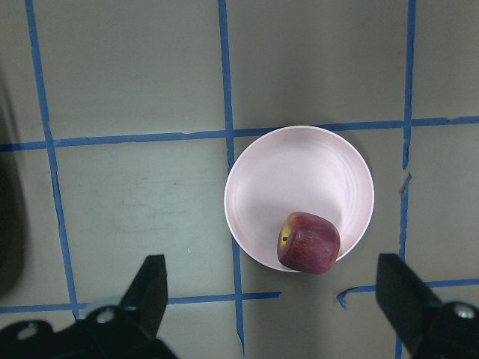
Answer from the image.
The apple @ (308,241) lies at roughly 41 centimeters from the camera.
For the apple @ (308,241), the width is 8 centimeters.
